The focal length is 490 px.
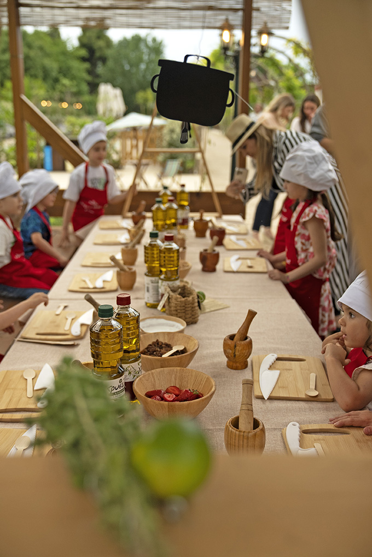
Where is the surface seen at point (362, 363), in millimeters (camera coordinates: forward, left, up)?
(1501, -536, -257)

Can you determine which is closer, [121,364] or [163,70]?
[121,364]

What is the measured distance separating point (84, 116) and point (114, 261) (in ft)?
51.8

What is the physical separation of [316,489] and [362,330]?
101 centimetres

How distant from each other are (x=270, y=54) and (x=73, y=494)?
12313mm

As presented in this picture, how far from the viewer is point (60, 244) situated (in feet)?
12.7

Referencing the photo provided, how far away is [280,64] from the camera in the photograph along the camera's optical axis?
11375mm

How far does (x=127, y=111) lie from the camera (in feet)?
63.6

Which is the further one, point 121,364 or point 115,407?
point 121,364

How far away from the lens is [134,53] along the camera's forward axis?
66.4 ft

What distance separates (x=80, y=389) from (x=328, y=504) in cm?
25

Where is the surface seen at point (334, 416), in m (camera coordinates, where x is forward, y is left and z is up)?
(1.22, -0.37, -0.34)

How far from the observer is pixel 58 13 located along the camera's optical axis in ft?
14.3

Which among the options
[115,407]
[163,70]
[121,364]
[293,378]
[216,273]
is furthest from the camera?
[216,273]

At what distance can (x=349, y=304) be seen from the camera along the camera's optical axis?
139cm

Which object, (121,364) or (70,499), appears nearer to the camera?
(70,499)

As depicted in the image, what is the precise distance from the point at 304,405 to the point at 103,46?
22.1 m

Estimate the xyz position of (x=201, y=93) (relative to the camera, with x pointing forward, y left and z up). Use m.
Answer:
(1.86, -0.06, 0.70)

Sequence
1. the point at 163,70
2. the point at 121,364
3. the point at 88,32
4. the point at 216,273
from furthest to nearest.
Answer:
the point at 88,32 > the point at 216,273 > the point at 163,70 > the point at 121,364

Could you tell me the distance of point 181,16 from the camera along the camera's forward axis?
4359 mm

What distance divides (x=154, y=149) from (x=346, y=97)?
3798 mm

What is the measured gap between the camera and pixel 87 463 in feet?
1.36

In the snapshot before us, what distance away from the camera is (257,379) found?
137cm
